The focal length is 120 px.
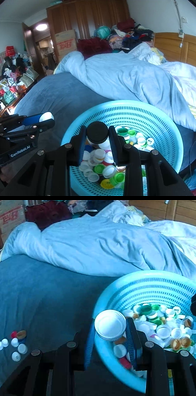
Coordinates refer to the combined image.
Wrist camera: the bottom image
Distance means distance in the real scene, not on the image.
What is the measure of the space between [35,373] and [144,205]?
158.6 cm

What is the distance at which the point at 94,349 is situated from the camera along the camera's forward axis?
11.92 inches

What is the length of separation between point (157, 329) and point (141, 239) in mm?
481

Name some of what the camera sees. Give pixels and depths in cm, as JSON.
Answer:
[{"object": "rumpled pale duvet", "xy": [100, 245], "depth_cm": 60.6}, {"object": "large white cap", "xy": [110, 325], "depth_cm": 11.3}, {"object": "light blue basket", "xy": [150, 278], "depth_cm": 35.2}]

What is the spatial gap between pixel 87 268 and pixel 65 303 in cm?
21.2

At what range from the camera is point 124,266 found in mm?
525

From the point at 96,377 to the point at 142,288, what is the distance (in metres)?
0.29

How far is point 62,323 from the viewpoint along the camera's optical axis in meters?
0.38

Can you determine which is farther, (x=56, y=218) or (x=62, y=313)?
(x=56, y=218)

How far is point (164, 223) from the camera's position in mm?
661

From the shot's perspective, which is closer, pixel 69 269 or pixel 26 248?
pixel 69 269

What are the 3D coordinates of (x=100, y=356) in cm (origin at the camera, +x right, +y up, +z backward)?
(0.2, -10.5, -19.8)

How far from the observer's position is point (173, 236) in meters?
0.57

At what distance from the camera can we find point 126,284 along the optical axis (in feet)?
1.11

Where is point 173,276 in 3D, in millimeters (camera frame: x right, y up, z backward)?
(242, 68, -329)

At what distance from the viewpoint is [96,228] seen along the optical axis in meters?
0.86

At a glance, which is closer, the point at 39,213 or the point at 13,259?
the point at 13,259

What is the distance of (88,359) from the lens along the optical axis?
0.08m
